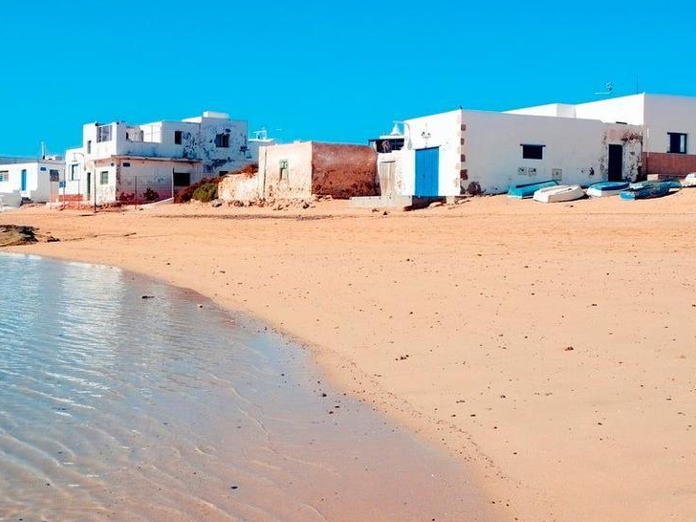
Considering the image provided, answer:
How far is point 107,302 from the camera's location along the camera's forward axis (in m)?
14.4

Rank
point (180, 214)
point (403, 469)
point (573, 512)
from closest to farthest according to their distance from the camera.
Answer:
1. point (573, 512)
2. point (403, 469)
3. point (180, 214)

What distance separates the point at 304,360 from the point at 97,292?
328 inches

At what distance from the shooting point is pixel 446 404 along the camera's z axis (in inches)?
270

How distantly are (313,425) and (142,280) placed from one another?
12453mm

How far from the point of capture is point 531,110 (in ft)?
145

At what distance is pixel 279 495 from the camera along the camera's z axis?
196 inches

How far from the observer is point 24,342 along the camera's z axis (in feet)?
34.5

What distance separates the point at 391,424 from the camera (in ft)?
21.3

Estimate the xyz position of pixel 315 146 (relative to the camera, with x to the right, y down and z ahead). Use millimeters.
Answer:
(-1547, -5468, 39739)

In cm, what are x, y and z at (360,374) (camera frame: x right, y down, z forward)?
(12, 110, 821)

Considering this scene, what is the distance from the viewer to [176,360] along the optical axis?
9169 mm

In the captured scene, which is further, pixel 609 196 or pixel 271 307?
pixel 609 196

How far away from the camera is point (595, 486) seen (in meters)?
4.84

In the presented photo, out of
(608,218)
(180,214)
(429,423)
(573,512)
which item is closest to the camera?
(573,512)

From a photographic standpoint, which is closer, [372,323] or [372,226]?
[372,323]

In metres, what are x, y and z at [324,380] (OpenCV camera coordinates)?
(-0.23, 1.15, 8.03)

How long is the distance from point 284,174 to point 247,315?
28980 millimetres

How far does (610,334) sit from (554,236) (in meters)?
11.4

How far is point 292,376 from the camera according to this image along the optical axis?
8.26 meters

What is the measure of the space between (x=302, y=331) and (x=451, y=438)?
5.00m

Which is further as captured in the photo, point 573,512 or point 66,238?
point 66,238

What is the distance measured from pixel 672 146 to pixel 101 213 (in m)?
28.5
